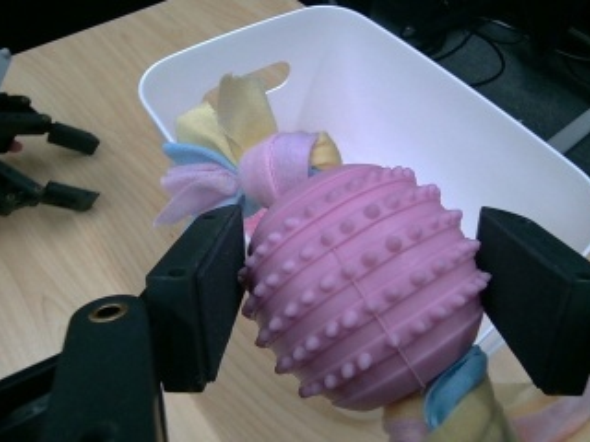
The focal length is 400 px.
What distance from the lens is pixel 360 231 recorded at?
0.266ft

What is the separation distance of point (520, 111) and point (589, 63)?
0.509 m

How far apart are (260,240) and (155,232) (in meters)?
0.301

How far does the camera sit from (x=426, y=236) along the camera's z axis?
8.1 centimetres

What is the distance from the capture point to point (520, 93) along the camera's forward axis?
150.0cm

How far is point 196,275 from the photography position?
0.071m

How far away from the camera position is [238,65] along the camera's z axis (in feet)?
1.003

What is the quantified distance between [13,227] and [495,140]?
405mm

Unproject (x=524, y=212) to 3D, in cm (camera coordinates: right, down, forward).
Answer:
(16.0, -0.6, 26.6)

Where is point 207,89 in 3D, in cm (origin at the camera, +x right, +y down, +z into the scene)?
(-6.4, -9.8, 30.4)

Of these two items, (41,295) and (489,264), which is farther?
(41,295)

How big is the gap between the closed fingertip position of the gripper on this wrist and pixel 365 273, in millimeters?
34

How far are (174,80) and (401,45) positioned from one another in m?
0.164

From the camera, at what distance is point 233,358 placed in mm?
309

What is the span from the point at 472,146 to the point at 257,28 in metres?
0.178

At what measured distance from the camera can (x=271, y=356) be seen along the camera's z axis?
310mm

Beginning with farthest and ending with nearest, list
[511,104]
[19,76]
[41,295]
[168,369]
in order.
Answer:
[511,104] > [19,76] > [41,295] > [168,369]

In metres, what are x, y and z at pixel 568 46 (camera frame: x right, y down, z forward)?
(1.204, -0.768, 1.657)

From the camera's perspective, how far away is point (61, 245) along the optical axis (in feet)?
1.192

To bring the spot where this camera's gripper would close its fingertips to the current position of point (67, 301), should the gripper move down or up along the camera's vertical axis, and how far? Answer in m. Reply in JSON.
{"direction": "down", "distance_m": 0.058}

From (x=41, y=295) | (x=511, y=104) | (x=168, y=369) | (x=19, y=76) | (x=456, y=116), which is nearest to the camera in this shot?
(x=168, y=369)

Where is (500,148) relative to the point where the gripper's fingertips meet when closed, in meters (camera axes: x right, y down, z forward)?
(0.122, -0.056, 0.151)

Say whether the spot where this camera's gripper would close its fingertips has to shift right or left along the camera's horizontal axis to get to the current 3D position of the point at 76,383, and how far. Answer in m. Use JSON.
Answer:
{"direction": "left", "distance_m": 0.046}

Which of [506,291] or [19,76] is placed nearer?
[506,291]

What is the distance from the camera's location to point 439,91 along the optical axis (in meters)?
0.282

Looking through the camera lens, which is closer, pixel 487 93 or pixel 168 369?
pixel 168 369

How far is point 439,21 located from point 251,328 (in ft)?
5.304
